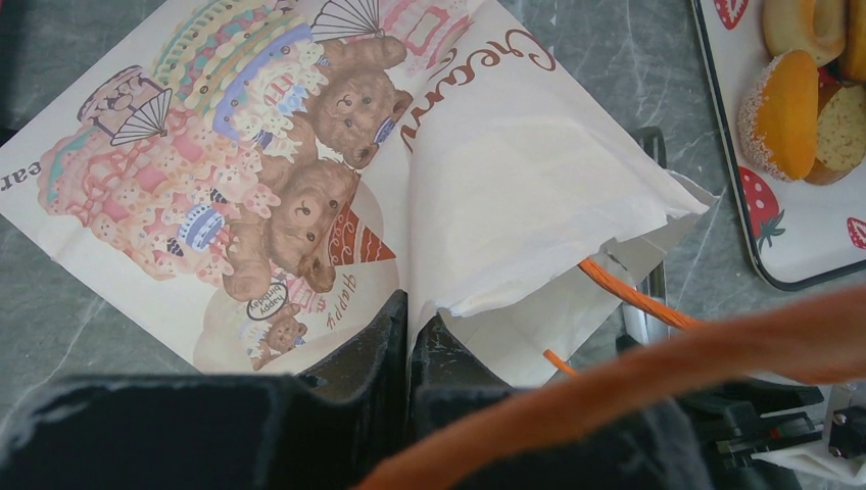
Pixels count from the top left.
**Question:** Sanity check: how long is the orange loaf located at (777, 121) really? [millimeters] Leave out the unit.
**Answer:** 108

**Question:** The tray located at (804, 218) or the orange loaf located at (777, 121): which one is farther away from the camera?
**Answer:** tray

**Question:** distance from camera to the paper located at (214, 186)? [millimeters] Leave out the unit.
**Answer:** 276

